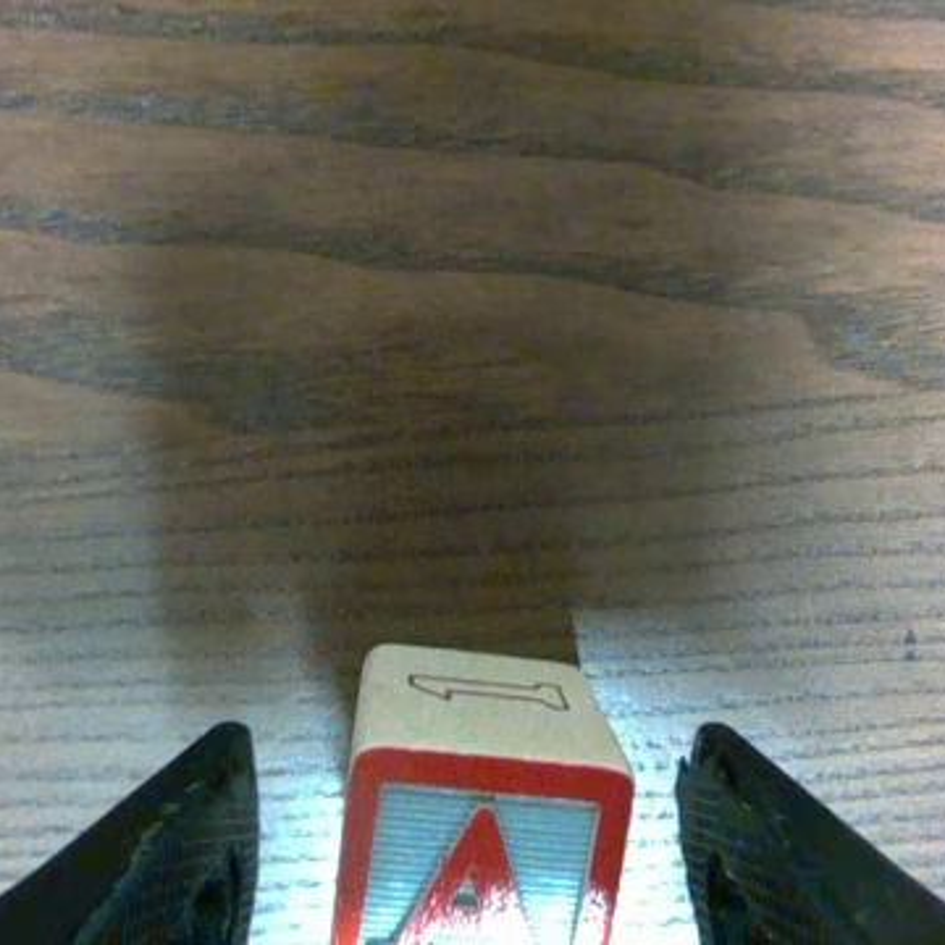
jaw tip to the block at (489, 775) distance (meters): 0.010
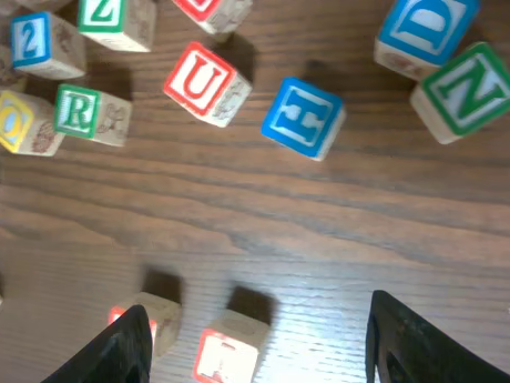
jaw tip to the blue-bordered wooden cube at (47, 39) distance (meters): 0.208
